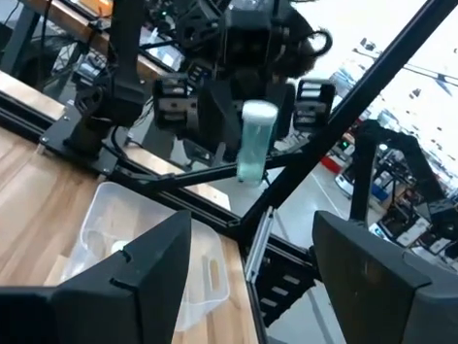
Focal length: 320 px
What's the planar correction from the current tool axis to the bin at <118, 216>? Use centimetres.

It's 18.5cm to the left and 17.9cm down in the gripper's frame.

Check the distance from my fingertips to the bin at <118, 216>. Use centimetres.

The gap is 43.0cm.

